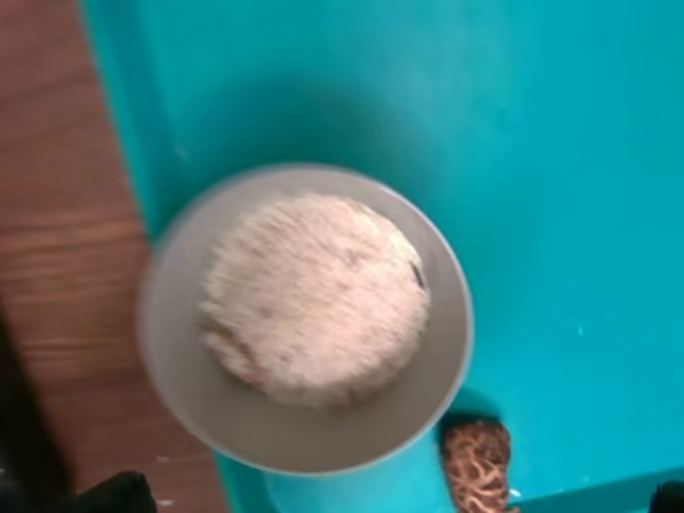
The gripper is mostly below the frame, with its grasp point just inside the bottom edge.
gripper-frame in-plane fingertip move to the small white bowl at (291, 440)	2 in to the left and 3 in down
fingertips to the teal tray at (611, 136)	8 in
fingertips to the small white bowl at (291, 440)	6 in
